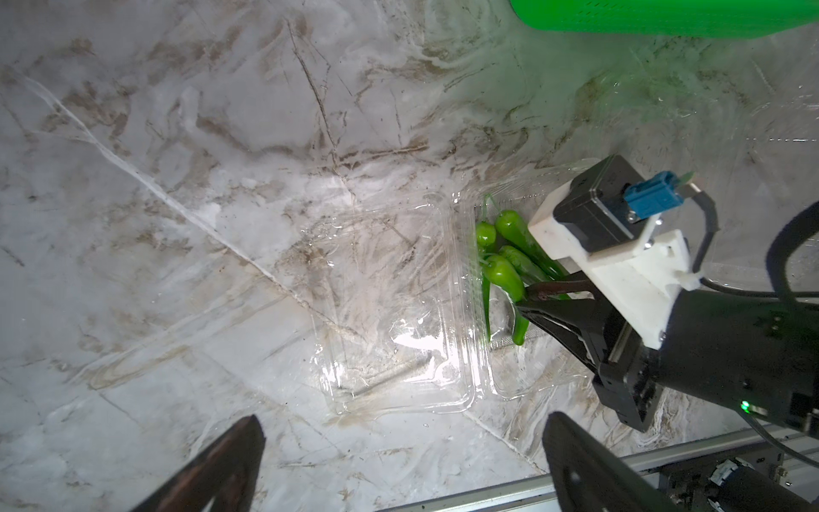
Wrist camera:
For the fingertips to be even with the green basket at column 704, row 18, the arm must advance 23.1 cm.
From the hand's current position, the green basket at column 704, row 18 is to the right.
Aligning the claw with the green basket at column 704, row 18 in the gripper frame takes 24.3 cm right and 15.0 cm up.
